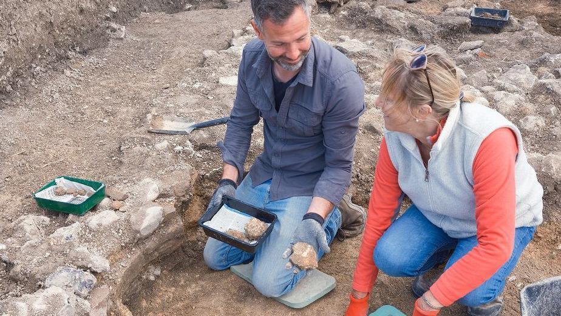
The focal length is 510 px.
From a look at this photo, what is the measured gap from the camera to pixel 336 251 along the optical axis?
3213 millimetres

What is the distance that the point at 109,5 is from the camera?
19.0 ft

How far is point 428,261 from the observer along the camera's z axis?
2.55m

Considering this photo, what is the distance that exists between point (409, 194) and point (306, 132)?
66 centimetres

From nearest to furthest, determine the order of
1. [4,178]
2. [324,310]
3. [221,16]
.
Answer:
1. [324,310]
2. [4,178]
3. [221,16]

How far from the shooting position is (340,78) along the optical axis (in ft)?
8.50

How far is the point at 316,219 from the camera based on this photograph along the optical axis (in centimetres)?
265

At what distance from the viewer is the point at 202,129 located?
12.3ft

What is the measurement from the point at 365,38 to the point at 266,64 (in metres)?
3.33

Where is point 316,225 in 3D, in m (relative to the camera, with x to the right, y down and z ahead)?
(0.18, 0.35, 2.61)

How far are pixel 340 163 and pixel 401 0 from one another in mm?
4742

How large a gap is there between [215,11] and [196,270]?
13.9 ft

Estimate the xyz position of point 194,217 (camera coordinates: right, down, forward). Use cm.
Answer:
(-57, 39, 337)

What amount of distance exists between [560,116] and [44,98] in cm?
412

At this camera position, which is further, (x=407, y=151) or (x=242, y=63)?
(x=242, y=63)

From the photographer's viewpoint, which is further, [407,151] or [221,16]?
[221,16]

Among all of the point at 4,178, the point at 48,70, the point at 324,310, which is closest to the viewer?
the point at 324,310

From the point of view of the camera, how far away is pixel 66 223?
9.43 ft

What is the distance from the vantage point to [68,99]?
4344 millimetres

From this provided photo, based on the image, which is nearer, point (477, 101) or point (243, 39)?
point (477, 101)

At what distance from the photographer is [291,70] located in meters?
2.54

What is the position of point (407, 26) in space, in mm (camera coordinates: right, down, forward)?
(1458, -1514, 5883)

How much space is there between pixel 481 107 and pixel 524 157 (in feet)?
0.97
